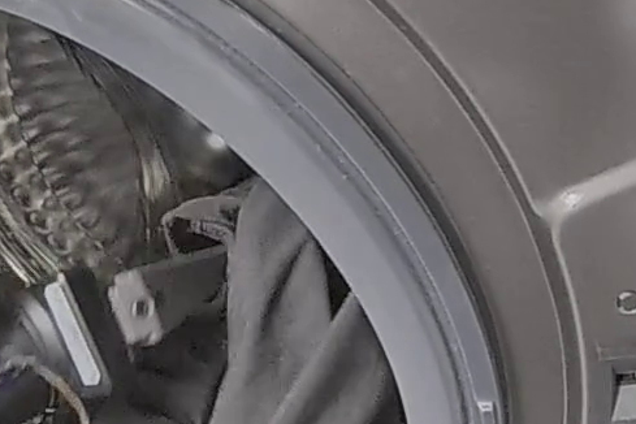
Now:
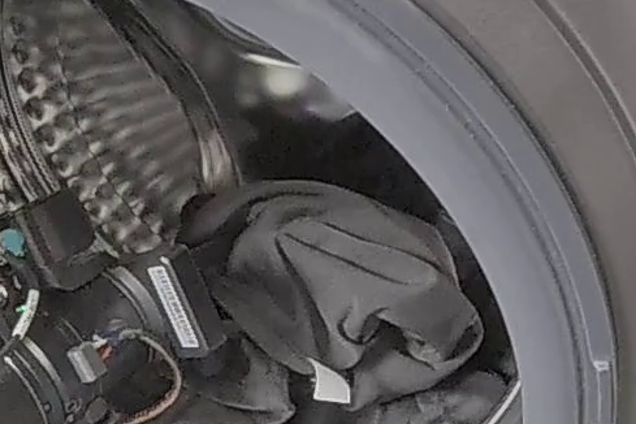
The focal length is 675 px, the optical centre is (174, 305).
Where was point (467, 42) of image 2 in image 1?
[341, 82]
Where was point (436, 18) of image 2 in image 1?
[309, 58]
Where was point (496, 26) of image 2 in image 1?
[369, 66]
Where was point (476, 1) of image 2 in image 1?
[350, 41]
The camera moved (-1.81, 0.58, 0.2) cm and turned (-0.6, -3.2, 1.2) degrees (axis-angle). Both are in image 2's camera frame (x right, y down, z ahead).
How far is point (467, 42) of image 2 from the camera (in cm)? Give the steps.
Same point in image 1: (341, 82)
Lens distortion: too large to triangulate
Estimated depth ≈ 11.5 cm
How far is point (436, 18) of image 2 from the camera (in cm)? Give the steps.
Same point in image 1: (309, 58)
Lens distortion: too large to triangulate
Estimated depth ≈ 11.5 cm
